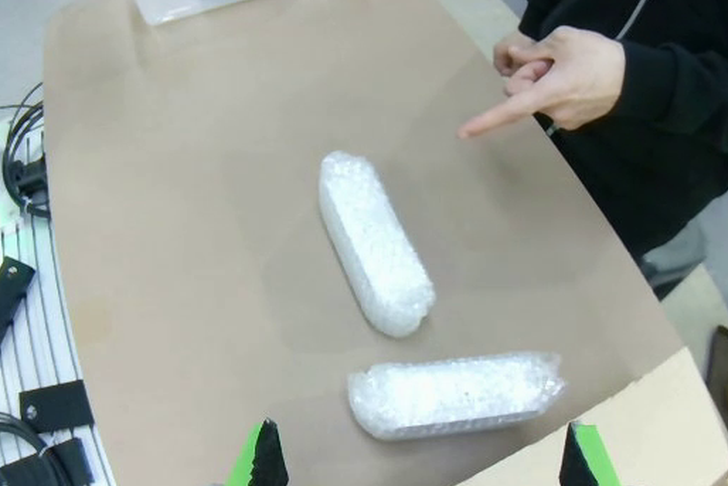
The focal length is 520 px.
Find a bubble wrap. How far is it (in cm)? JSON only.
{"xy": [384, 268], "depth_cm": 43.3}
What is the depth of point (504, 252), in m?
0.540
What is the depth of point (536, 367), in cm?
41.0
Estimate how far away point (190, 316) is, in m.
0.473
